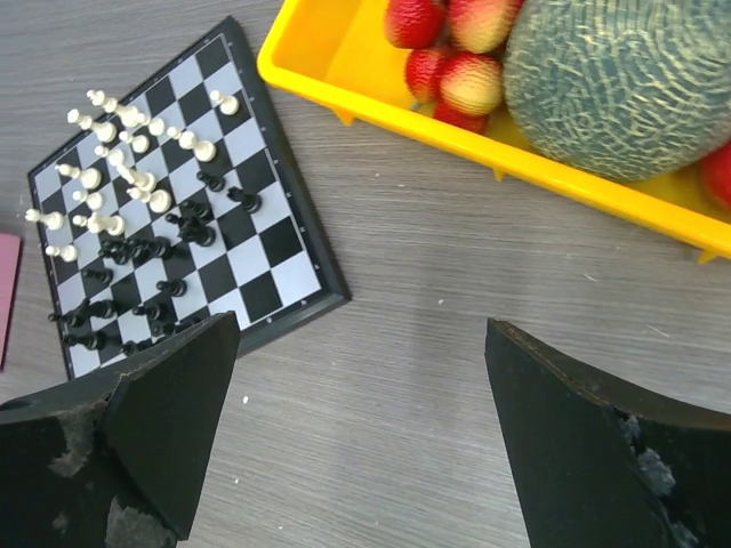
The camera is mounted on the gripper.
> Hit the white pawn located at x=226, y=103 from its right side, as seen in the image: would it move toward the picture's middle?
No.
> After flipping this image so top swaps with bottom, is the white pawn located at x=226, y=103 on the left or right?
Left.
